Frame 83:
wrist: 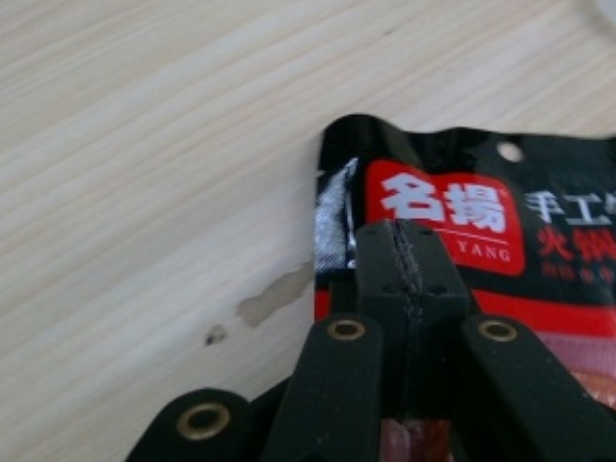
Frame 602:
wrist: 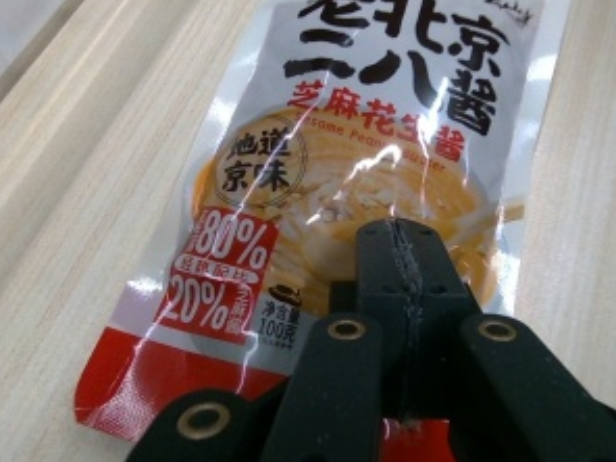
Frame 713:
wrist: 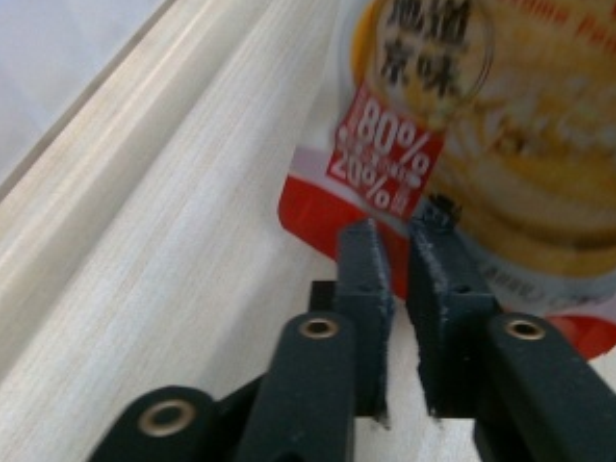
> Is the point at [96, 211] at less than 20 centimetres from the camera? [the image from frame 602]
Yes
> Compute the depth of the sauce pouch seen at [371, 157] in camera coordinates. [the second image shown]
Around 10.8 centimetres
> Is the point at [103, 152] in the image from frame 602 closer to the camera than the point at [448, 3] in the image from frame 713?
No
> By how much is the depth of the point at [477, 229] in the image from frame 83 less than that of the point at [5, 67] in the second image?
2.4 centimetres
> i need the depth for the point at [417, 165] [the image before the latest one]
Around 10.8 centimetres
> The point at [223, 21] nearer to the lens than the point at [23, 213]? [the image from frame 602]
No
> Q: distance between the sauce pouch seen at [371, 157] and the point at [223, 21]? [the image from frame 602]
Around 7.4 centimetres
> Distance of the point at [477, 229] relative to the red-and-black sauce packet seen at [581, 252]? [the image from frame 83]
Around 2.5 centimetres
